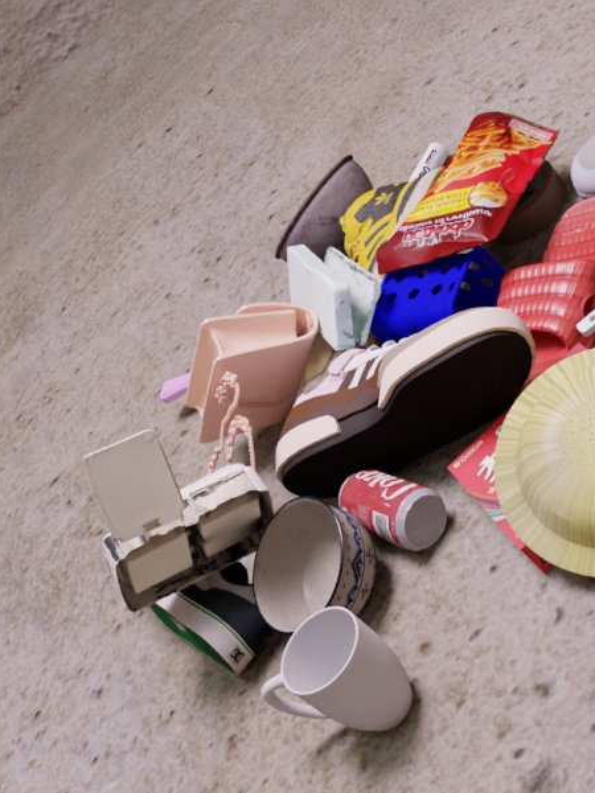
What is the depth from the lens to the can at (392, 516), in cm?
104.0
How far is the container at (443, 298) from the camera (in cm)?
115.6
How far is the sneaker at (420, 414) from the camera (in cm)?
107.4
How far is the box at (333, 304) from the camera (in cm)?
121.1
